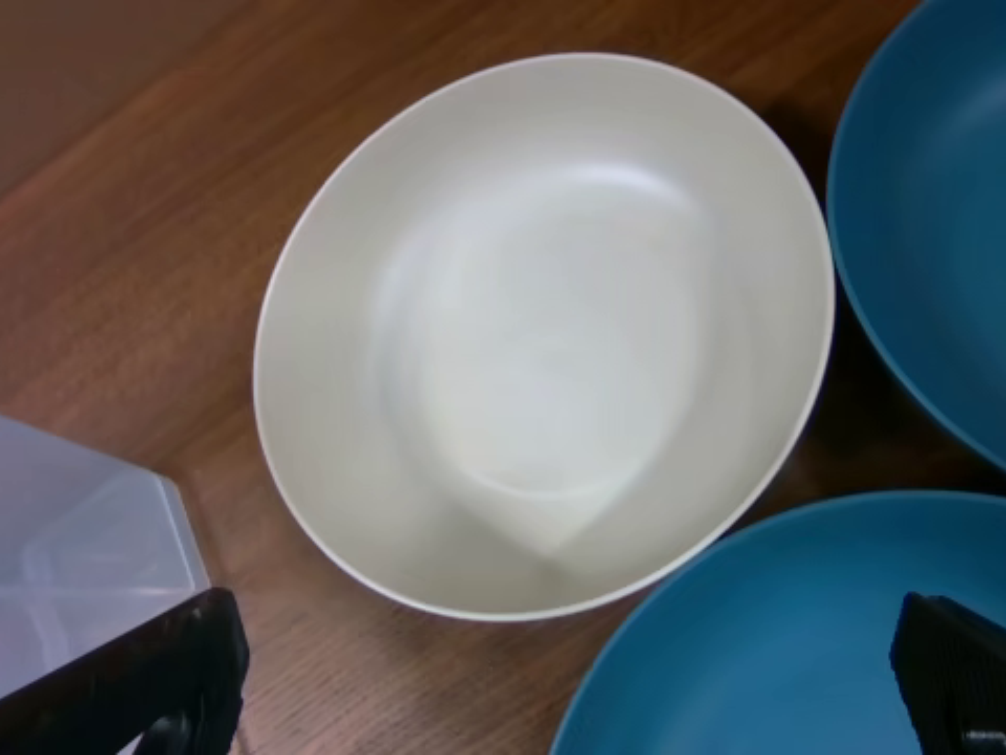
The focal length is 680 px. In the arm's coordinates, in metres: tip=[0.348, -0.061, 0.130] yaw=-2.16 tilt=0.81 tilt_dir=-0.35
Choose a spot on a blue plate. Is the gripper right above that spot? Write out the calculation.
Blue plate: pixel (745, 667)
Where the gripper would land: (679, 624)
Error right in the image ≈ 0.016 m
Error up in the image ≈ -0.012 m
Image right, in the arm's axes = (cos(yaw), sin(yaw)) = (cos(-2.16), sin(-2.16)) = (-0.556, -0.831)
Image up, in the arm's axes = (-sin(yaw), cos(yaw)) = (0.831, -0.556)
Move = error right × image right + error up × image up = 0.016 × (-0.556, -0.831) + (-0.012) × (0.831, -0.556) = (-0.019, -0.007) m
New position = tip + move = (0.348, -0.061) + (-0.019, -0.007) = (0.329, -0.068) m
Length of the move = √((-0.019)² + (-0.007)²) = 0.02025 m
Lined up (within 0.02 m)? 0.02025 ≥ 0.02, so no
